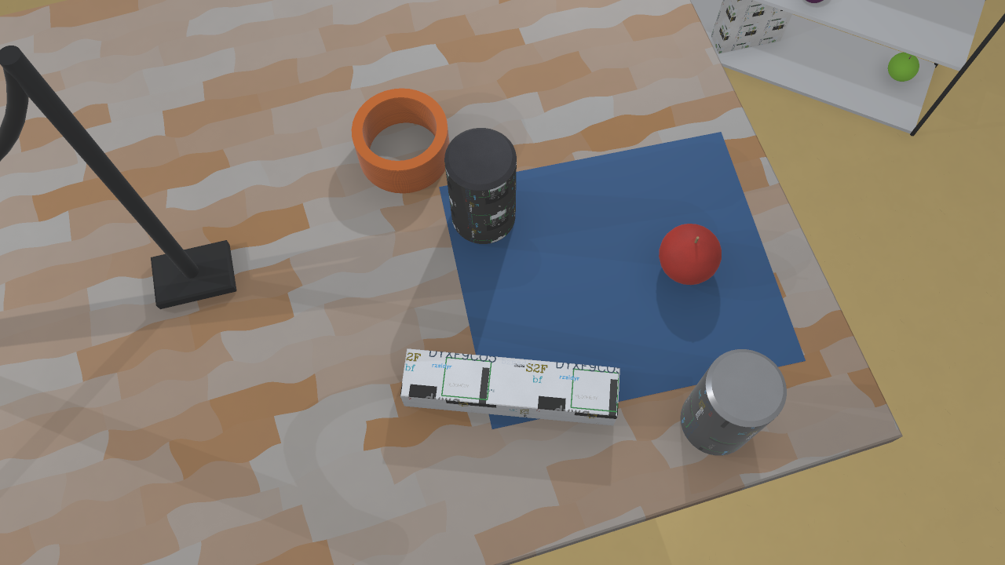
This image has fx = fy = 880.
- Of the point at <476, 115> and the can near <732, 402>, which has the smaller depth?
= can near <732, 402>
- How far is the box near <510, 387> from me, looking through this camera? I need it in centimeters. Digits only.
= 80.0
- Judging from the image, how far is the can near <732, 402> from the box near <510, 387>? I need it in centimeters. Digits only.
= 20.1
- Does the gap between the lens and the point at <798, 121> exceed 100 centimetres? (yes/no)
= yes
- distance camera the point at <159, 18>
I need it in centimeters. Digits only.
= 101.1
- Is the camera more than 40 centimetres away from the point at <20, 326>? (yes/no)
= yes
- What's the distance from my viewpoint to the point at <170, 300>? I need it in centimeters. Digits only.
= 86.1
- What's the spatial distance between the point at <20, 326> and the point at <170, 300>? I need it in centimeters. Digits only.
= 15.3
